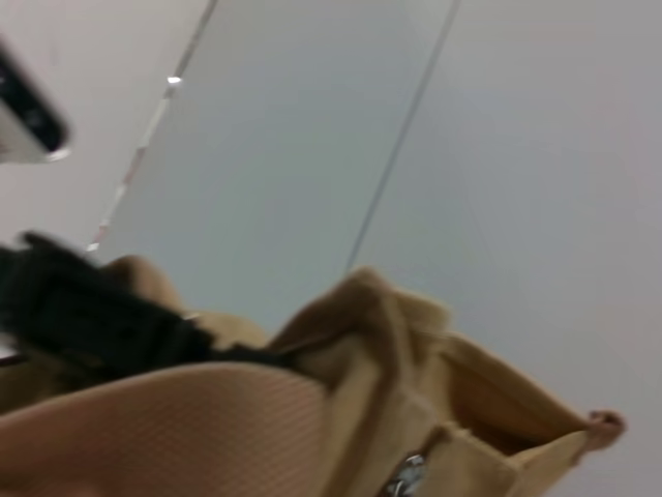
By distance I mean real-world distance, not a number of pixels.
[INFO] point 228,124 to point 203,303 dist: 9 inches
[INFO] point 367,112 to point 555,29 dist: 8 inches
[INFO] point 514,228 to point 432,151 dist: 5 inches
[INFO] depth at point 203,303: 28 inches
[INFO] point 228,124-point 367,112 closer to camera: Point 367,112
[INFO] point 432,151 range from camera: 25 inches
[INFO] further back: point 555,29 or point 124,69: Point 124,69
